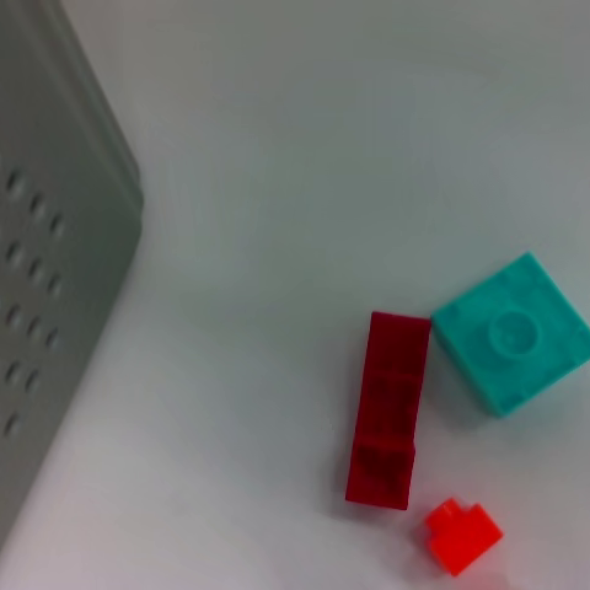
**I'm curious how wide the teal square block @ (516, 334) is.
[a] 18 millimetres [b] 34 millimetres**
b

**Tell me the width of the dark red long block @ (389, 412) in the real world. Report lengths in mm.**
15 millimetres

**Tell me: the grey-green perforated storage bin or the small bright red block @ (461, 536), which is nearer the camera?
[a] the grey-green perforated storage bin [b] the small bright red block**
a

